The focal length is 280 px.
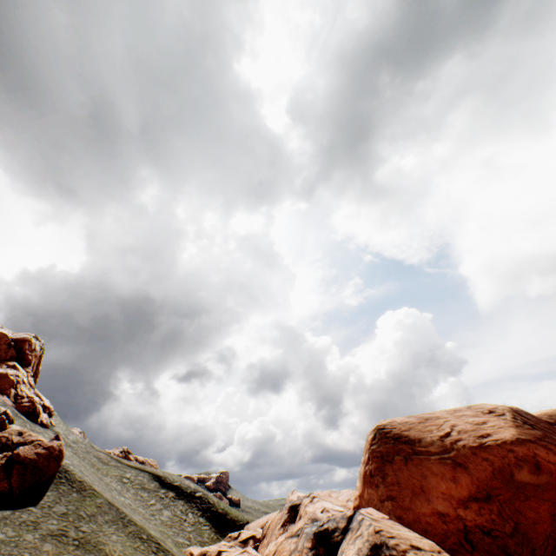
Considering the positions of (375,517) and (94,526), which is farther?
(94,526)

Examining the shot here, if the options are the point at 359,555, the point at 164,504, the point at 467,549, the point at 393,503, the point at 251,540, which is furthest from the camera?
the point at 164,504

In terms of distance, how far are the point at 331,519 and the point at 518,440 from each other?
1036cm

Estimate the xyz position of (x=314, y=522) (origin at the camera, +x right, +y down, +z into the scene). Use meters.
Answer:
(2.00, 13.23, 15.04)

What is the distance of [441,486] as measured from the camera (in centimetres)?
1356

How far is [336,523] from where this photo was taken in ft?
46.9

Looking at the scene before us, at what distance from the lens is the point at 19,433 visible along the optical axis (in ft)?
102

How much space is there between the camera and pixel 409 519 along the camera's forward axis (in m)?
13.7

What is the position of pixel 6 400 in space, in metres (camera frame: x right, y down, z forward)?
(-38.60, 17.36, 39.53)

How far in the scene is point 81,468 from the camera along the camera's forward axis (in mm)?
35875

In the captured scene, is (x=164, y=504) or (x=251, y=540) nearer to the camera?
(x=251, y=540)

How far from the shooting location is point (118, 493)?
38.4 metres

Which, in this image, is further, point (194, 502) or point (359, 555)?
point (194, 502)

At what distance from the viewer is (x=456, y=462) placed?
14031 millimetres

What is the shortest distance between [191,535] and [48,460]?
24322 mm

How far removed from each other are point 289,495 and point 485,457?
2523 cm

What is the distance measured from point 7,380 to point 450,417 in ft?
184

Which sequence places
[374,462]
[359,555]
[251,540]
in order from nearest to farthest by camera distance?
1. [359,555]
2. [374,462]
3. [251,540]

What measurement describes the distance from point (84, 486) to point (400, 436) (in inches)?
1292

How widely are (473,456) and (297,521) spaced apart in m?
12.0

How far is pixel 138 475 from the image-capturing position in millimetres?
48219

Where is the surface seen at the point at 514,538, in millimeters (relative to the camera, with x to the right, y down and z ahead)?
(10691, 11750, 12555)

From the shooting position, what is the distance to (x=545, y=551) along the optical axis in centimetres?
1227
